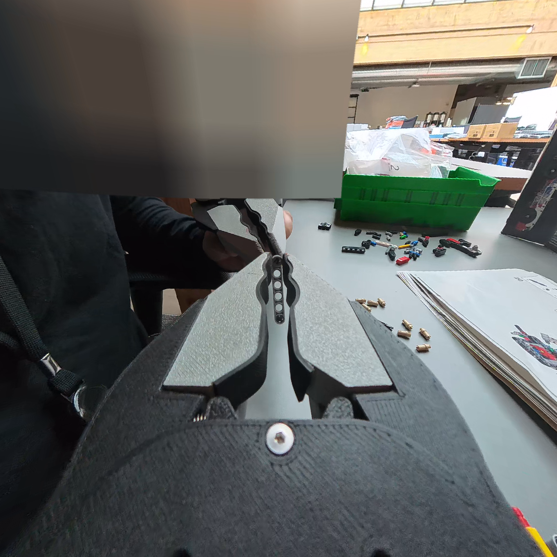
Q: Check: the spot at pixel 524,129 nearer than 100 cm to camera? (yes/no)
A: No
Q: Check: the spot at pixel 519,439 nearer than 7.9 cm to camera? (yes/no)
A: No
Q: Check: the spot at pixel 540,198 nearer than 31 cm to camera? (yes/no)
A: No
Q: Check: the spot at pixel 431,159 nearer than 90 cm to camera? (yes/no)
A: Yes
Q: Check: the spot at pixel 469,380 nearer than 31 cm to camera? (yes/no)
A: Yes
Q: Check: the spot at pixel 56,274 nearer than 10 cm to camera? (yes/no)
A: No
